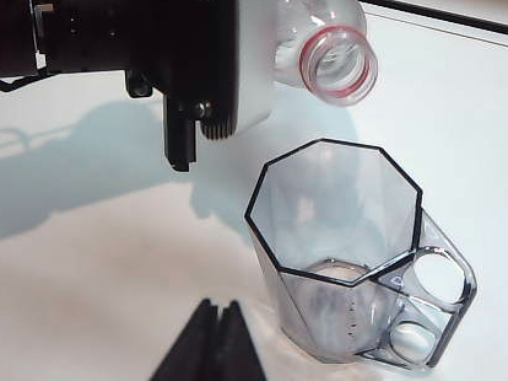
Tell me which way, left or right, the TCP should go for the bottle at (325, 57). right
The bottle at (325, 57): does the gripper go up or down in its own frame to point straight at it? down
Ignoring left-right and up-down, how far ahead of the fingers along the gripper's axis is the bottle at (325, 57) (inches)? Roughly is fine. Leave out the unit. 6
